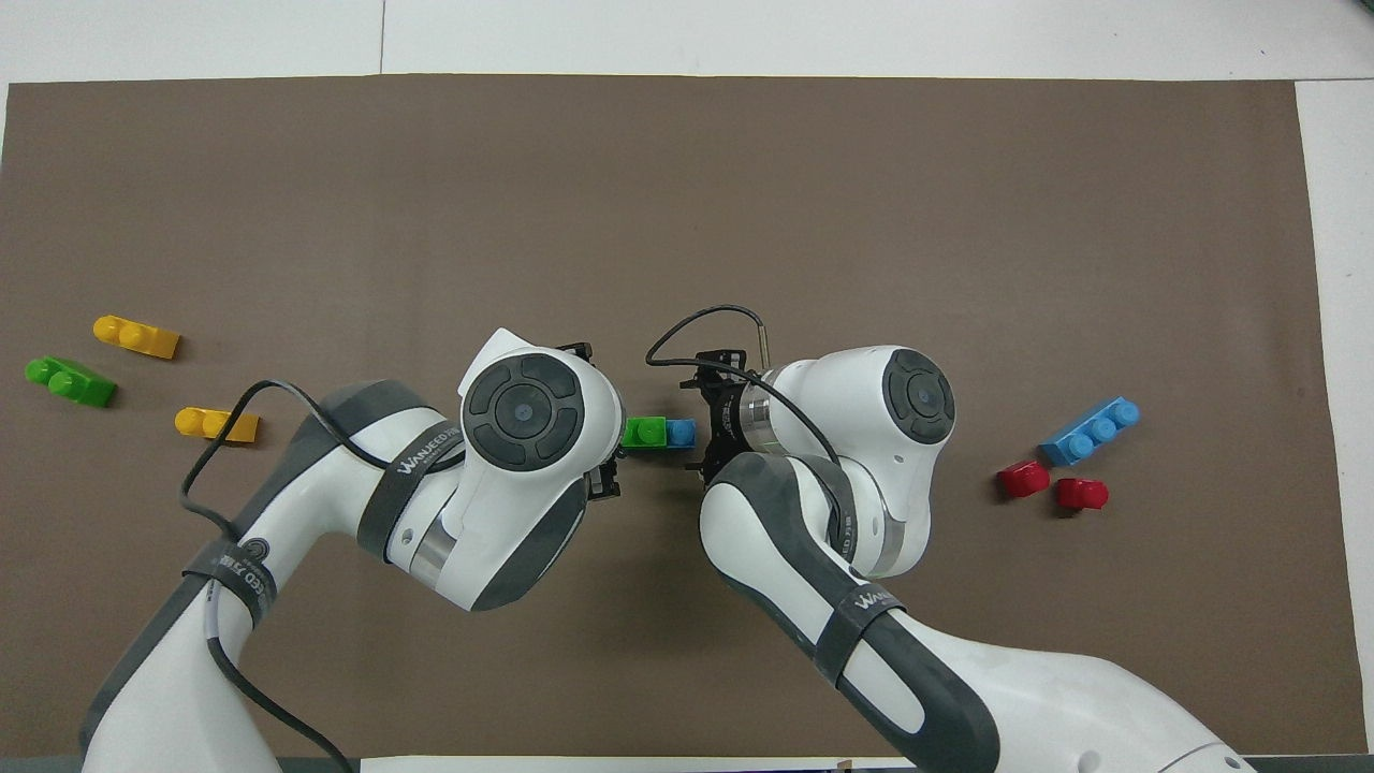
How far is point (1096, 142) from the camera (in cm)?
88.8
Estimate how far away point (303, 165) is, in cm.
88.6
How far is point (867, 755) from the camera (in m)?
0.811
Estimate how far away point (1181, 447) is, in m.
0.847
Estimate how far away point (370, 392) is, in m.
0.467
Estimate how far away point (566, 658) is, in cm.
81.9
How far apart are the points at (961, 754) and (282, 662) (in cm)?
74.3
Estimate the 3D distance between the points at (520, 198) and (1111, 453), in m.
0.755
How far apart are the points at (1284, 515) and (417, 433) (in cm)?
94.1
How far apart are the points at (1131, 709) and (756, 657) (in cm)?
49.4
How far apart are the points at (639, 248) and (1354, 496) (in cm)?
87.1
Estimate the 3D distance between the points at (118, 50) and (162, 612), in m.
0.879
